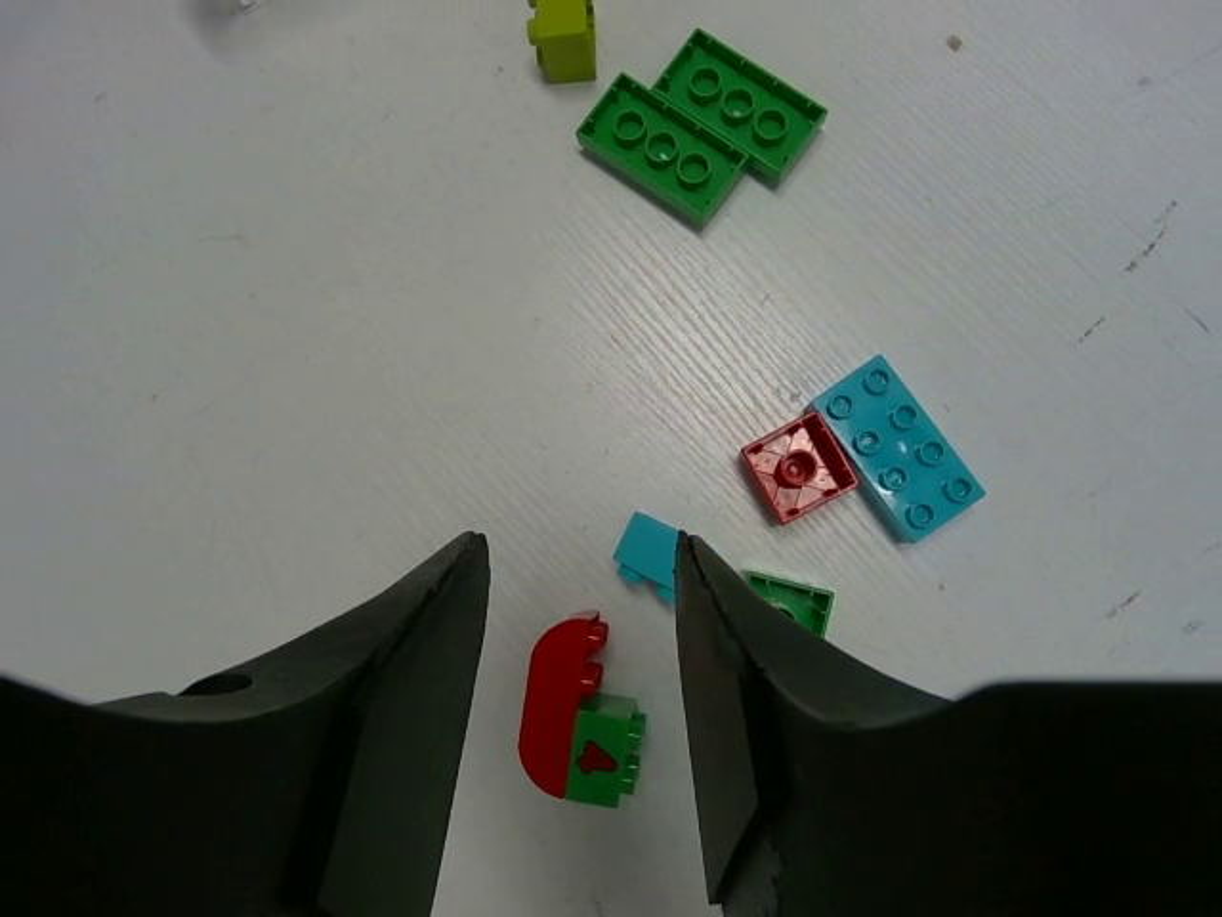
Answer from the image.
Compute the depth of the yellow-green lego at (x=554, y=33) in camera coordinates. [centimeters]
28.6 centimeters
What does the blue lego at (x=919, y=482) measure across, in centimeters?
3.2 centimeters
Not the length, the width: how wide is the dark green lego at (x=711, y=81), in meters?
0.029 meters
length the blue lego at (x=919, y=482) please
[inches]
2.4 inches
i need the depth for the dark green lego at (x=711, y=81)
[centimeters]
30.2 centimeters
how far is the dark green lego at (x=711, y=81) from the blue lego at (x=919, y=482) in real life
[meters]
0.180 meters
